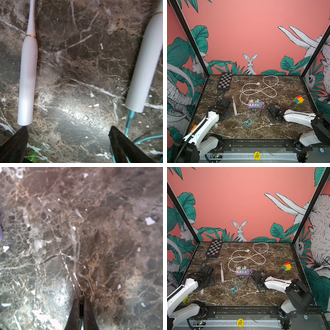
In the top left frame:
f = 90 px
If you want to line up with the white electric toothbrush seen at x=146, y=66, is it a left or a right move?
Right
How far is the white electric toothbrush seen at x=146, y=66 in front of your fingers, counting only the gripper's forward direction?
6.2 cm
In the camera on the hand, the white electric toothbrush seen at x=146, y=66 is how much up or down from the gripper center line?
Up 4.4 cm
